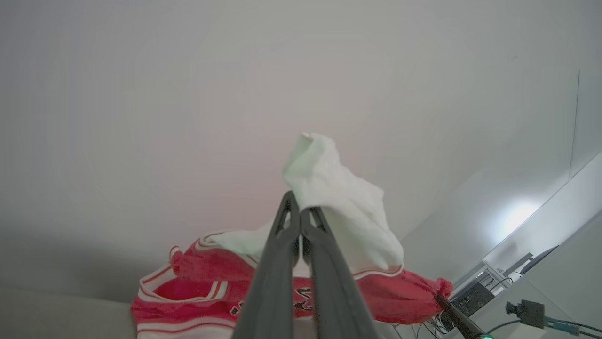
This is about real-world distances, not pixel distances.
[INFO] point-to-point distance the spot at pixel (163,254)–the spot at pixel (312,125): 298 millimeters
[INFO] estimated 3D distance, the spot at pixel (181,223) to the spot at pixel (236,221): 80 millimeters
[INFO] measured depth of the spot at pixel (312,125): 347 millimeters
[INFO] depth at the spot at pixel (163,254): 350 millimeters
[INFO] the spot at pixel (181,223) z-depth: 342 millimeters
